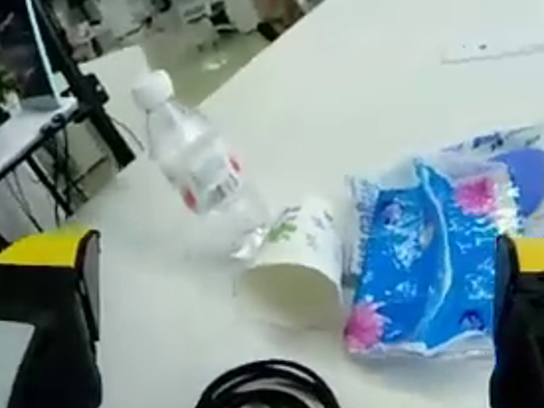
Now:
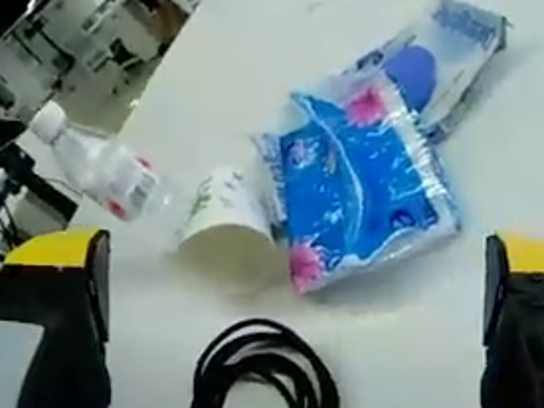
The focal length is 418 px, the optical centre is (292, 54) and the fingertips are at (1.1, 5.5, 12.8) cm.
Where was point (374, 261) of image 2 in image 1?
[437, 355]
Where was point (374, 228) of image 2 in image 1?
[446, 321]
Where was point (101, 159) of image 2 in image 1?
[194, 146]
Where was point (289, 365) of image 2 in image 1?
out of view
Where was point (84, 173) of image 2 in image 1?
[168, 148]
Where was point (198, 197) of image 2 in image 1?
[281, 223]
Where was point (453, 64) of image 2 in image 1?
out of view
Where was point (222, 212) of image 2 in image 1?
[304, 251]
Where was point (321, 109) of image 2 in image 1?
[434, 182]
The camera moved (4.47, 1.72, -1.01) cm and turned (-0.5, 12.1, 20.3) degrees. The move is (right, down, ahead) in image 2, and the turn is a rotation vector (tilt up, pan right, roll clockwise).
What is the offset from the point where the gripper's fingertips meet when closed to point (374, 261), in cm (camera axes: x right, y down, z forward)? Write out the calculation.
Match in image 1: (437, 355)
Lens distortion: too large to triangulate
Estimated depth ≈ 19.3 cm
Right of the camera ≈ 4.2 cm
Down from the camera ≈ 10.6 cm
Offset = (right, down, depth) − fingertips = (4.2, 10.6, 19.3) − (1.1, 5.5, 12.8) = (3.1, 5.1, 6.5) cm
Is that point where the fingertips would close? no
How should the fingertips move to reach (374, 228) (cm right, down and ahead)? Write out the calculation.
Match in image 1: (446, 321)
Lens distortion: too large to triangulate
Estimated depth ≈ 21.0 cm
Right of the camera ≈ 4.5 cm
Down from the camera ≈ 9.4 cm
Offset = (right, down, depth) − fingertips = (4.5, 9.4, 21.0) − (1.1, 5.5, 12.8) = (3.4, 3.9, 8.2) cm
Is that point where the fingertips would close? no
